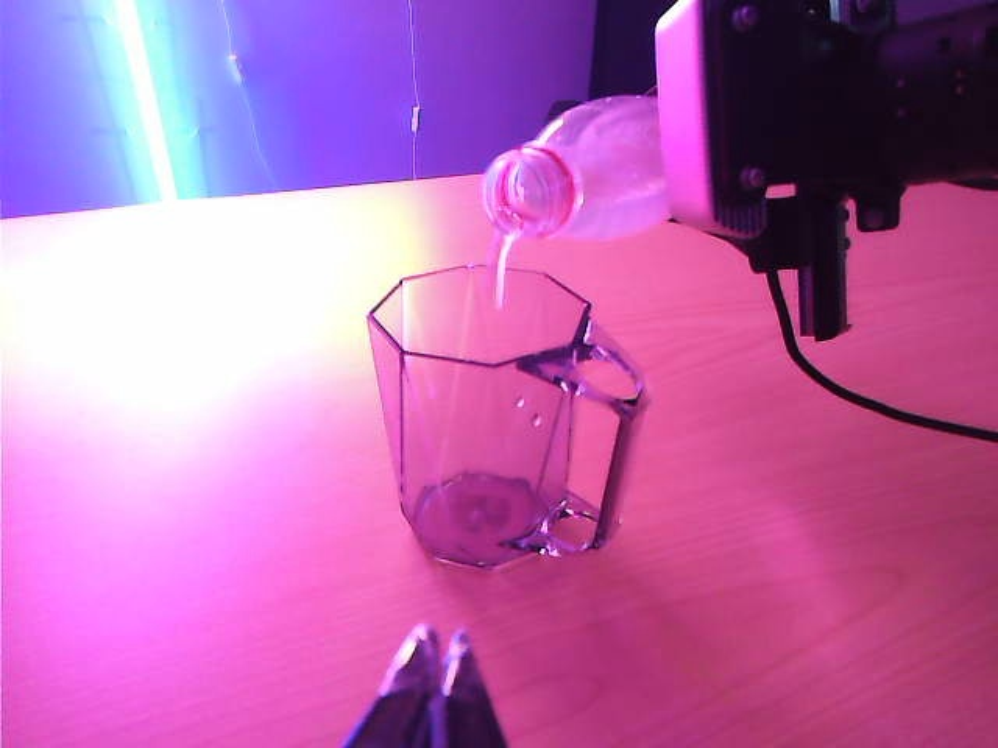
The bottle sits 20.0 cm from the gripper's fingertips.
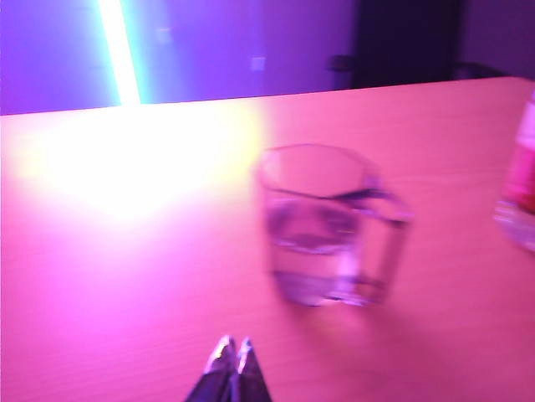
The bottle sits 40.7 cm from the gripper's fingertips.
